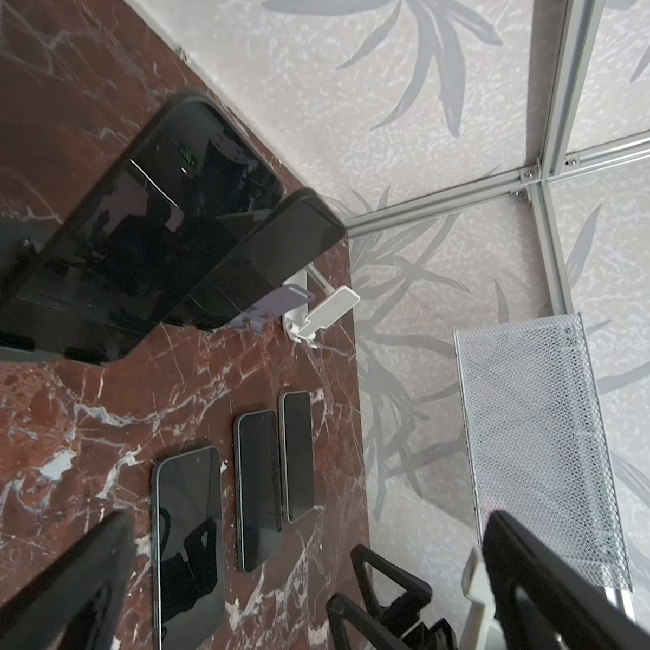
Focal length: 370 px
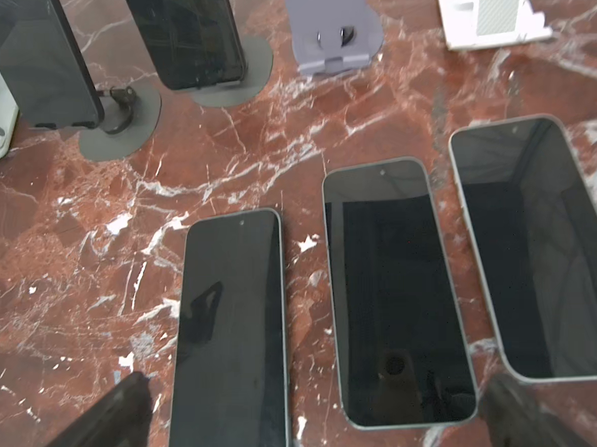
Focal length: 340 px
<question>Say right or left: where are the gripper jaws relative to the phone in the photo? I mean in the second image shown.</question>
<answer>Left.</answer>
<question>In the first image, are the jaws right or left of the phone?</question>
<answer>Right.</answer>
